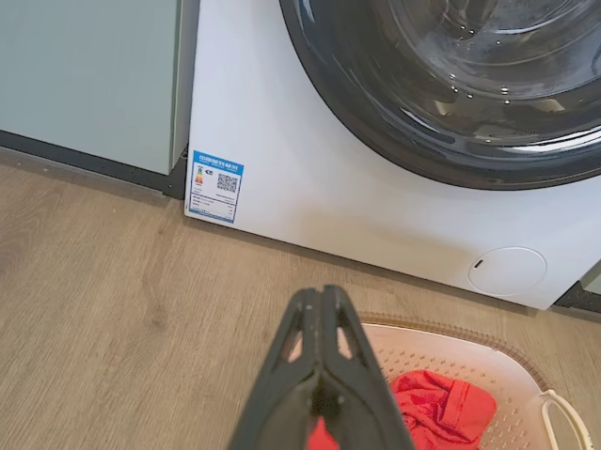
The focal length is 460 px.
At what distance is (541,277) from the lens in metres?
0.676

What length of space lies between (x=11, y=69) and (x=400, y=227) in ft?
1.732

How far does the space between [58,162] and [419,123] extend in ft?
1.854

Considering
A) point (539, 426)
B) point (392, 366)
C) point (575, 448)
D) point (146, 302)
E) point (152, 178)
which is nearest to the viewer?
point (575, 448)

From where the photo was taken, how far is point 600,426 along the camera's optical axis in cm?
62.5

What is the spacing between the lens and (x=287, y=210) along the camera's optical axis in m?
0.657

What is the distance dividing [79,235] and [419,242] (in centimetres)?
48.1

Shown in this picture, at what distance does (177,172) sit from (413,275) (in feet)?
1.313

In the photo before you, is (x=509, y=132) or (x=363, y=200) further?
(x=363, y=200)

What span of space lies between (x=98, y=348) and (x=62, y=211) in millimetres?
237

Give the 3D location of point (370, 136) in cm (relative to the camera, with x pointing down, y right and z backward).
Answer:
(-9.9, 7.8, -51.5)

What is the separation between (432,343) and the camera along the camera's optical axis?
1.621 ft

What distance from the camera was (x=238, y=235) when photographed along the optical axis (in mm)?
726

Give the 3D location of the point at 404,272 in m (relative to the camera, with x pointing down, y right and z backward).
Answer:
(0.075, 0.163, -0.710)

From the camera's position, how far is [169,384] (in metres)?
0.535

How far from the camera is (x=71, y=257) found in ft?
2.077

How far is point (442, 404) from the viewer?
50.5 cm

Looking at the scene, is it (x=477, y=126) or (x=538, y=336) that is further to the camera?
(x=538, y=336)

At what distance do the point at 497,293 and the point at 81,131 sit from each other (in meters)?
0.650

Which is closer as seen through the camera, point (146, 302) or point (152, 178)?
point (146, 302)

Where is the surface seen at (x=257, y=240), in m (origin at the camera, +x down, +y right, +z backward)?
(0.024, -0.067, -0.727)

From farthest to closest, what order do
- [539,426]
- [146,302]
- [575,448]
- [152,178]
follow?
[152,178]
[146,302]
[539,426]
[575,448]

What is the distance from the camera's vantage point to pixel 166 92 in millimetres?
567
